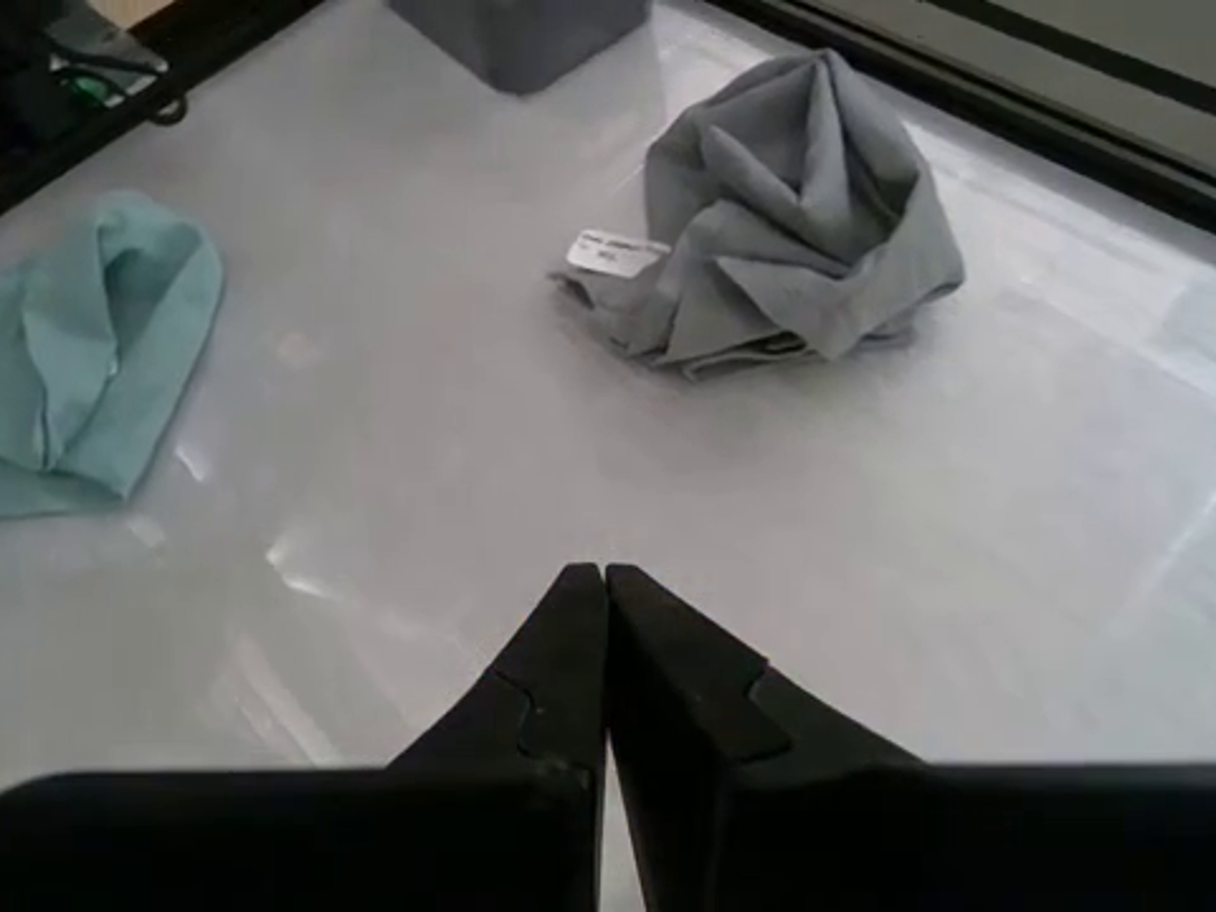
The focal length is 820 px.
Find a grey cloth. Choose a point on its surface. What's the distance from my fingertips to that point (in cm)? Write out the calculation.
Where the fingertips would meet: pixel (611, 598), depth ≈ 10.9 cm
Grey cloth: pixel (796, 214), depth ≈ 35.7 cm
Forward = object depth - fingertip depth = 35.7 - 10.9 = 24.8 cm
Right of the fingertips ≈ 10.5 cm
Down from the fingertips ≈ -12.5 cm
Distance = √(forward² + right² + down²) = √(24.8² + 10.5² + (-12.5)²) = 29.7 cm
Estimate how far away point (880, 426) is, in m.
0.380
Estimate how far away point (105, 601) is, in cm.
39.1
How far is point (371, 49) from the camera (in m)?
0.574
